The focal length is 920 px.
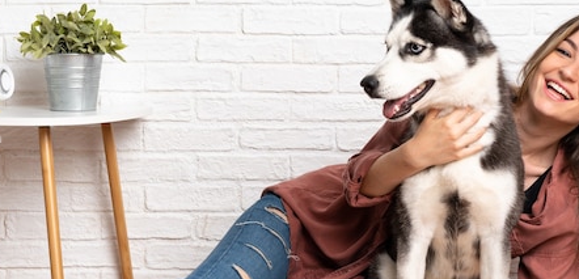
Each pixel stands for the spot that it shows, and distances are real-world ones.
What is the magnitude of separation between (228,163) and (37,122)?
649mm

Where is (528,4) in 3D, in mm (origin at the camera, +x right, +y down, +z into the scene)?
(668, -377, 2596)

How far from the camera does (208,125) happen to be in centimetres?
268

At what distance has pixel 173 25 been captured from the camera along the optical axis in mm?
2636

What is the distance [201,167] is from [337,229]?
0.64 meters

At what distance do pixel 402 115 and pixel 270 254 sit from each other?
0.52 m

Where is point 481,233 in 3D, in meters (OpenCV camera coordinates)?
(0.39, 0.19, 1.87)

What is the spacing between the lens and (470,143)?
6.00 ft

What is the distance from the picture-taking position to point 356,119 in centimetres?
266

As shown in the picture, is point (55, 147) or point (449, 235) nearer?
point (449, 235)

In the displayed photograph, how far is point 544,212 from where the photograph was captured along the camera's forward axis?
6.88 ft

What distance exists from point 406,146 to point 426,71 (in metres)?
0.18

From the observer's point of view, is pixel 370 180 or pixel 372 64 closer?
pixel 370 180

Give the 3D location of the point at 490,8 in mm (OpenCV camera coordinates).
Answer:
(562, -367, 2595)

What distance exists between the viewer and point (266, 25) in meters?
2.63

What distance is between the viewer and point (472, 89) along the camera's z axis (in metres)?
1.82

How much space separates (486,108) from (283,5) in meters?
0.92

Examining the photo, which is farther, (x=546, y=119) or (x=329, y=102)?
(x=329, y=102)

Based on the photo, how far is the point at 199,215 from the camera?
2.72 meters

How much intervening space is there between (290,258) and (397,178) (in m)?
0.39

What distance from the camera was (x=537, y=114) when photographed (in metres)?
2.10
